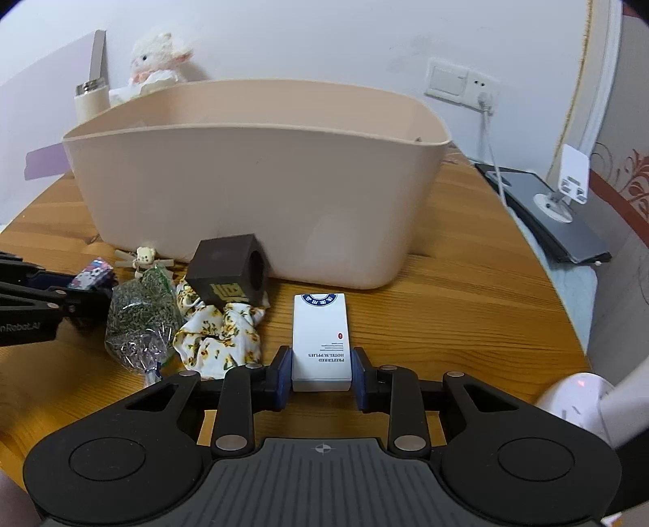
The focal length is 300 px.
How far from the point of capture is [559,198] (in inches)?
19.31

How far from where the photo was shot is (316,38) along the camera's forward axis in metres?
0.49

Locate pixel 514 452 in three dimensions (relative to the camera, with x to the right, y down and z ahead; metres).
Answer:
(0.040, 0.036, 0.048)

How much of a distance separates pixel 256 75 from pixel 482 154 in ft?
1.88

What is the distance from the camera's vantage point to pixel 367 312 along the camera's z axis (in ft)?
0.71

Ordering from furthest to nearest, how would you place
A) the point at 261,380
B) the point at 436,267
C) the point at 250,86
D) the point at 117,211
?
the point at 250,86
the point at 436,267
the point at 117,211
the point at 261,380

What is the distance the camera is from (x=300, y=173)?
15.4 cm

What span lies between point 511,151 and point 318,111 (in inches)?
23.53

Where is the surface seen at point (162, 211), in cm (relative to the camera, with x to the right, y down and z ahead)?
(-11.1, -5.1, 18.3)

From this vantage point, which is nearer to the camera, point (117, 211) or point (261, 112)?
point (117, 211)

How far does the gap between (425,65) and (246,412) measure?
71.3 centimetres

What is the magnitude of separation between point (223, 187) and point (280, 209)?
0.122 feet

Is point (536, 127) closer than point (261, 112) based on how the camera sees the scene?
No

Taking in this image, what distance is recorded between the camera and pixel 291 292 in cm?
22.3

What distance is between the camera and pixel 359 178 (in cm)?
15.3

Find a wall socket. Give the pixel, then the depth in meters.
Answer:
(463, 81), 0.514 meters

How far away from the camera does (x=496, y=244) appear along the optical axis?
0.984 ft

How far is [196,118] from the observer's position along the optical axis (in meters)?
0.32
